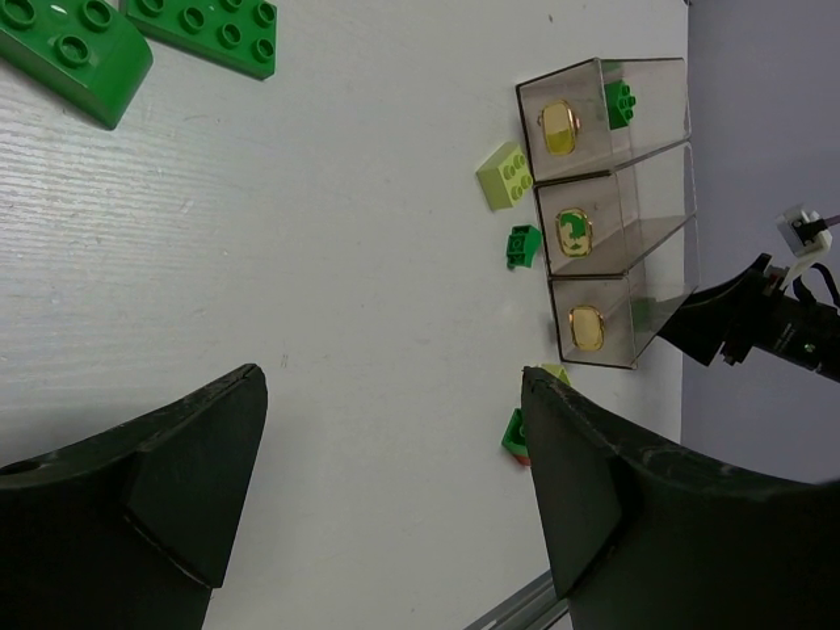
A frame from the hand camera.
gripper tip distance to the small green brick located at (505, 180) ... 248 millimetres
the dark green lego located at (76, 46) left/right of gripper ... left
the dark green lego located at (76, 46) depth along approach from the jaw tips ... 97 millimetres
